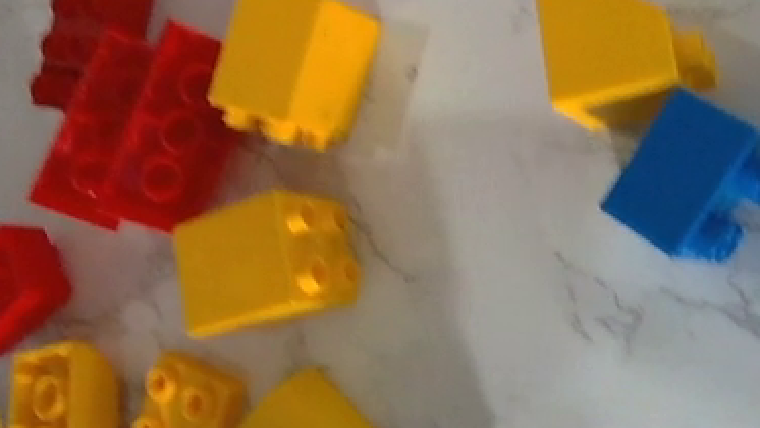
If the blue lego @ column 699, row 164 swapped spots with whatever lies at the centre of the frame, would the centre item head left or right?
right
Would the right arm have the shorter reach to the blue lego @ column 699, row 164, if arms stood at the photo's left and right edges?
yes
